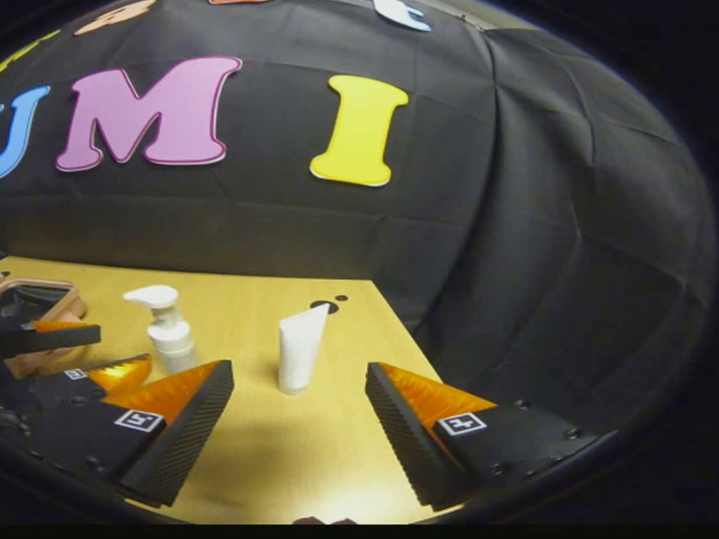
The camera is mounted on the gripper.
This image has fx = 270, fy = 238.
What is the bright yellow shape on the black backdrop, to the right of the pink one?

It is a cutout of the capital letter I.

Please report the distance between the lens and the tube at [300, 348]. Reply in plain English.

It's roughly 9.3 inches from the lens.

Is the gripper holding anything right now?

No, it isn't holding anything.

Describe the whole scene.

A wide-angle view looks over a light wooden table with a white tube, a white pump bottle and a pinkish container at the left. Black gripper jaws with orange parts and square markers reach in from the bottom. Behind the table hangs a dark cloth decorated with colorful letter cutouts.

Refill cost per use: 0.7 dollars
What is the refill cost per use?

0.7 dollars

Work out how far the surface at [432, 394] is from the camera's viewpoint. Reply in plain English.

I'd say 4.2 inches.

Ranking the surface at [152, 334] and the surface at [280, 260] by distance from the camera, which comes out farther? Reply in plain English.

The surface at [280, 260] is further away.

How far is the tube at [300, 348] located from the pump bottle at [166, 331]? Reply in plain English.

roughly 5.2 inches

